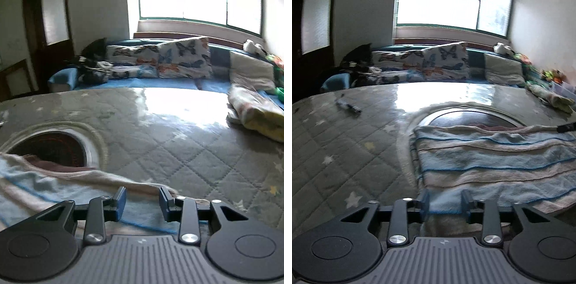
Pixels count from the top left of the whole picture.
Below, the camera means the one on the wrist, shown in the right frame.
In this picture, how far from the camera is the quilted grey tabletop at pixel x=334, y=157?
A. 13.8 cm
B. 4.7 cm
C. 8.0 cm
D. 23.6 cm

D

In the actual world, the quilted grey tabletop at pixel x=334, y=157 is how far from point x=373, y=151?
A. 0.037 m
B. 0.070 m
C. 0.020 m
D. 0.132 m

B

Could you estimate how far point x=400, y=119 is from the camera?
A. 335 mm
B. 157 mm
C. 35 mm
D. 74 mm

A

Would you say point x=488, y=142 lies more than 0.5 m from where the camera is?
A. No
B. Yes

A

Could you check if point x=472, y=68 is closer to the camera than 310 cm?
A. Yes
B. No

A

